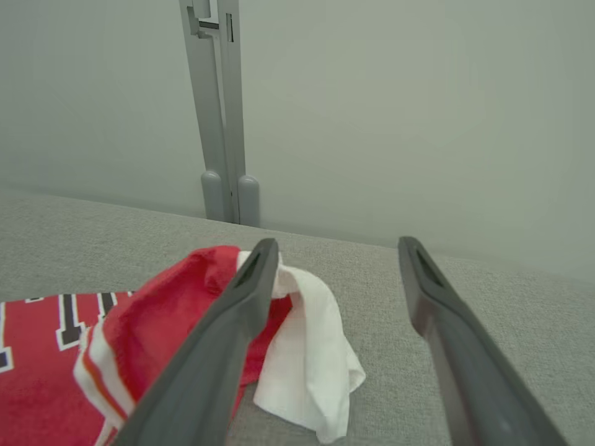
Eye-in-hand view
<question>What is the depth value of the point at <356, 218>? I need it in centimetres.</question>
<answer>~61.1 centimetres</answer>
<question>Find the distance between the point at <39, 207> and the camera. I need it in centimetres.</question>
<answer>~33.1 centimetres</answer>
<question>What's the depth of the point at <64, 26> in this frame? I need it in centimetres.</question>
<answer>~45.3 centimetres</answer>
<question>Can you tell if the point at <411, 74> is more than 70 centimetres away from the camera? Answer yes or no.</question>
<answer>no</answer>
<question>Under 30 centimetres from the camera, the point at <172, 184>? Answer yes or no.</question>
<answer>no</answer>
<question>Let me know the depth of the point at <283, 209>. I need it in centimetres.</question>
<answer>~62.0 centimetres</answer>
